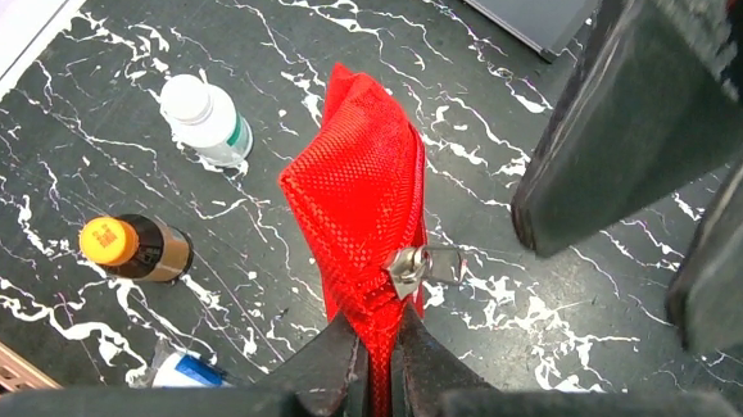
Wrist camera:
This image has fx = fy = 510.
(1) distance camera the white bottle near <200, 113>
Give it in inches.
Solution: From where the picture was taken, the white bottle near <200, 113> is about 12.7in away.
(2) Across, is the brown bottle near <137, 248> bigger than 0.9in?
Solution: yes
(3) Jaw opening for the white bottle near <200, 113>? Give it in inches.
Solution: The estimated width of the white bottle near <200, 113> is 1.7in.
